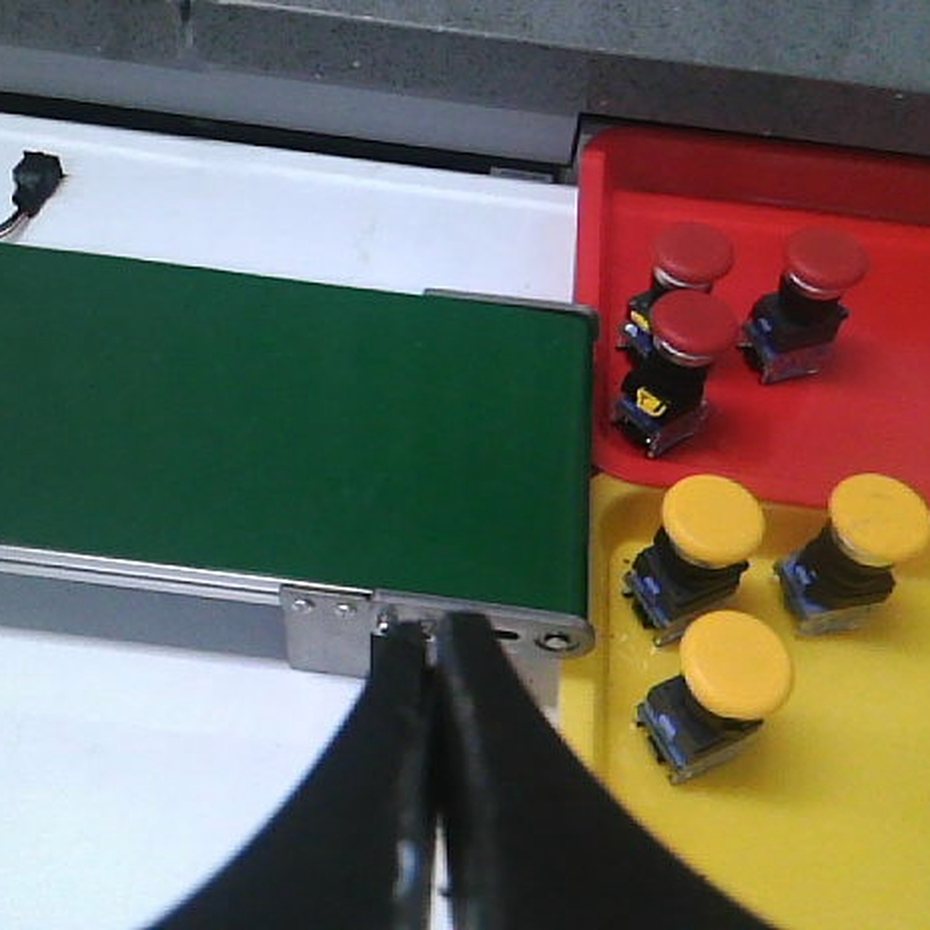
The width of the red button at pixel column 692, row 253 is 35 millimeters.
The width across the yellow button at pixel column 738, row 668 works out to 36 millimeters.
Comparing the red button at pixel column 692, row 253 with the yellow button at pixel column 738, row 668, the object at greater depth is the red button.
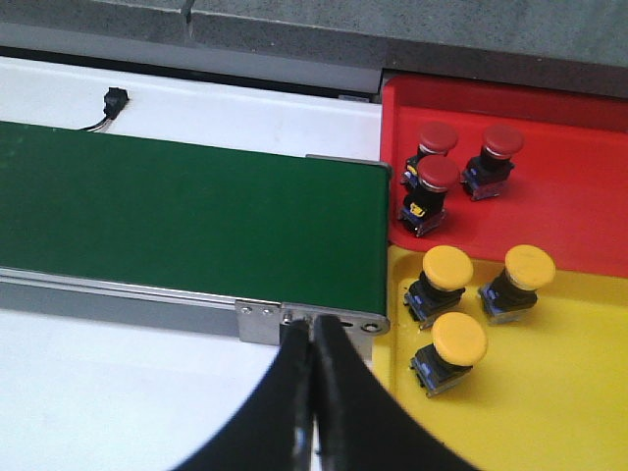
Comparing the yellow button at pixel column 461, row 342 with the yellow tray at pixel column 542, row 404, the object at greater depth is the yellow tray.
